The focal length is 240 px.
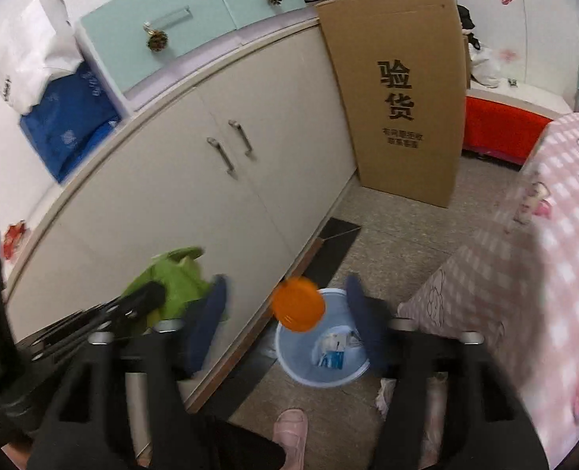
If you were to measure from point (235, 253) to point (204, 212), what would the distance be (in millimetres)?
165

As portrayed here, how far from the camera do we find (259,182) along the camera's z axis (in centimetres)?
64.2

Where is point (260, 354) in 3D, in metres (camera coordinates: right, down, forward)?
(-0.101, 0.435, 0.800)

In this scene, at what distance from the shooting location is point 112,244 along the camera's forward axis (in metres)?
0.38

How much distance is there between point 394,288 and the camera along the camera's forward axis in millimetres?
782

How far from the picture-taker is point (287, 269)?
89.0 cm

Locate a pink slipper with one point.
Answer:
(291, 439)

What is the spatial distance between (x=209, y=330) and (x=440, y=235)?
3.167 feet

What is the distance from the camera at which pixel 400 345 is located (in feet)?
0.23

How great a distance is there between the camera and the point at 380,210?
0.99 m

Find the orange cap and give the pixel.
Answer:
(298, 304)

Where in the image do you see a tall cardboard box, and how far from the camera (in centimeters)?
(400, 96), 63.3 centimeters

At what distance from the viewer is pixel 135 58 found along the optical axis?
34.5 cm

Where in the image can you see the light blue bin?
[291, 362]

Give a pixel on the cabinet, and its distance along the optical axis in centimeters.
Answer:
(190, 194), 49.3 centimeters

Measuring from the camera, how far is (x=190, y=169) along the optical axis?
1.543ft

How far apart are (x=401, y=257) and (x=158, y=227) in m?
0.80

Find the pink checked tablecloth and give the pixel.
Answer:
(542, 257)

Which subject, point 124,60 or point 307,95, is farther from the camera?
point 307,95

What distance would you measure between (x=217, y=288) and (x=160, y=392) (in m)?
0.06

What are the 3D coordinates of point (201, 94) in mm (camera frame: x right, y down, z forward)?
(-184, -290, 420)

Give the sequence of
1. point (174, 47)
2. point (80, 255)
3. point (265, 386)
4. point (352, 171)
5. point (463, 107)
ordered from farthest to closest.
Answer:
point (352, 171) → point (265, 386) → point (463, 107) → point (174, 47) → point (80, 255)

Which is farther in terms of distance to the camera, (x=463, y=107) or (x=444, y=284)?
(x=463, y=107)
